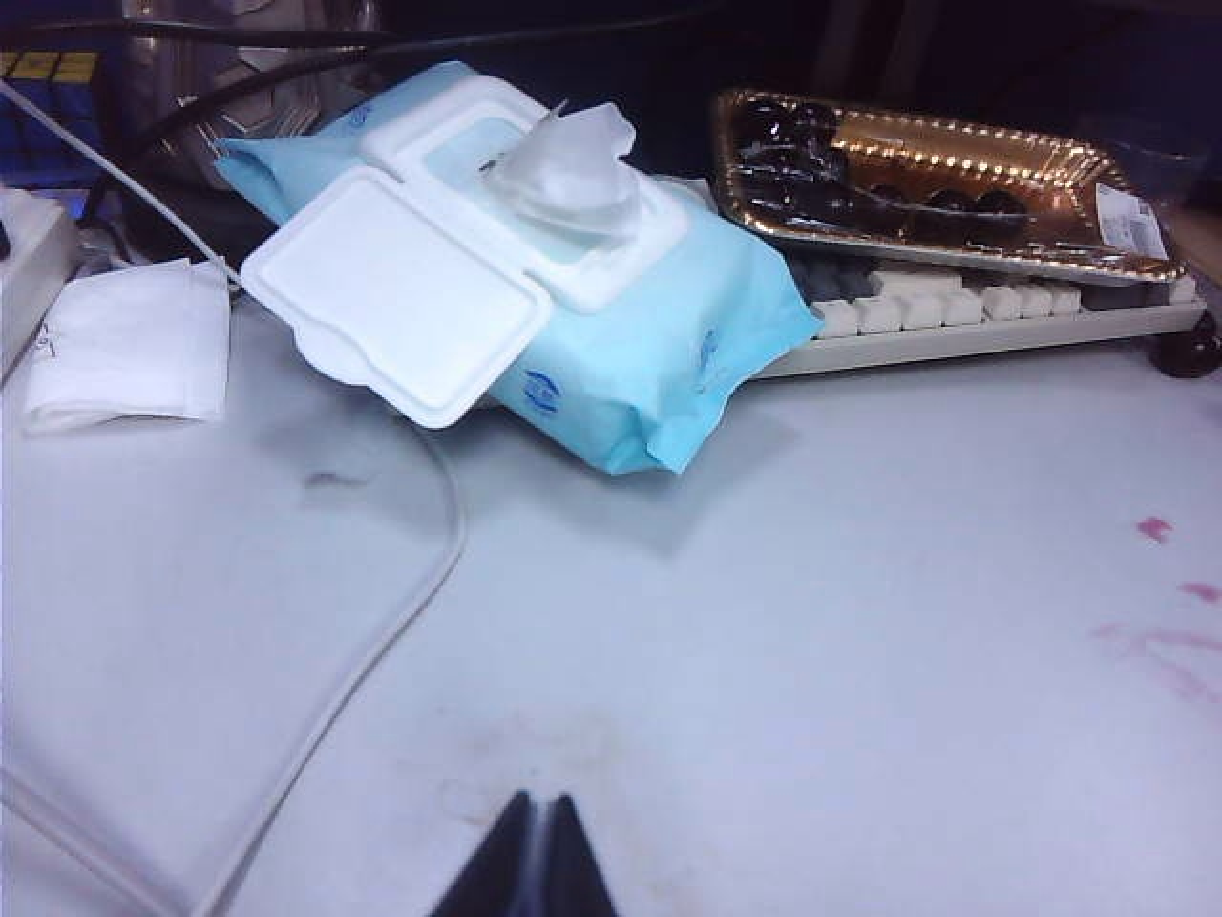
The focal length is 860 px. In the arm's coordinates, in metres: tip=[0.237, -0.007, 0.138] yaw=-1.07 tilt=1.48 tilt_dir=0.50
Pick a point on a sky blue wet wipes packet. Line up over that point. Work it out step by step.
Sky blue wet wipes packet: pixel (575, 287)
Where the gripper would land: below the image
Offset right in the image ≈ -0.009 m
Offset up in the image ≈ 0.236 m
Image right, in the arm's axes = (cos(yaw), sin(yaw)) = (cos(-1.07), sin(-1.07)) = (0.480, -0.877)
Image up, in the arm's axes = (-sin(yaw), cos(yaw)) = (0.877, 0.480)
Move = offset right × image right + offset up × image up = -0.009 × (0.480, -0.877) + 0.236 × (0.877, 0.480) = (0.203, 0.121) m
New position = tip + move = (0.237, -0.007) + (0.203, 0.121) = (0.440, 0.114) m
Distance to move = √(0.203² + 0.121²) = 0.236 m
Lined up already (within 0.02 m)? 0.236 ≥ 0.02, so no
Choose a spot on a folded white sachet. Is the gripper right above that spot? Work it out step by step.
Folded white sachet: pixel (125, 344)
Where the gripper would land: below the image
Offset right in the image ≈ -0.194 m
Offset up in the image ≈ 0.267 m
Image right, in the arm's axes = (cos(yaw), sin(yaw)) = (cos(-1.07), sin(-1.07)) = (0.480, -0.877)
Image up, in the arm's axes = (-sin(yaw), cos(yaw)) = (0.877, 0.480)
Move = offset right × image right + offset up × image up = -0.194 × (0.480, -0.877) + 0.267 × (0.877, 0.480) = (0.141, 0.298) m
New position = tip + move = (0.237, -0.007) + (0.141, 0.298) = (0.378, 0.291) m
Distance to move = √(0.141² + 0.298²) = 0.330 m
Lined up (within 0.02 m)? 0.330 ≥ 0.02, so no
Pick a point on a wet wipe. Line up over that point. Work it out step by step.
Wet wipe: pixel (564, 161)
Where the gripper would land: below the image
Offset right in the image ≈ -0.018 m
Offset up in the image ≈ 0.295 m
Image right, in the arm's axes = (cos(yaw), sin(yaw)) = (cos(-1.07), sin(-1.07)) = (0.480, -0.877)
Image up, in the arm's axes = (-sin(yaw), cos(yaw)) = (0.877, 0.480)
Move = offset right × image right + offset up × image up = -0.018 × (0.480, -0.877) + 0.295 × (0.877, 0.480) = (0.250, 0.157) m
New position = tip + move = (0.237, -0.007) + (0.250, 0.157) = (0.487, 0.150) m
Distance to move = √(0.250² + 0.157²) = 0.295 m
Lined up already (within 0.02 m)? 0.295 ≥ 0.02, so no
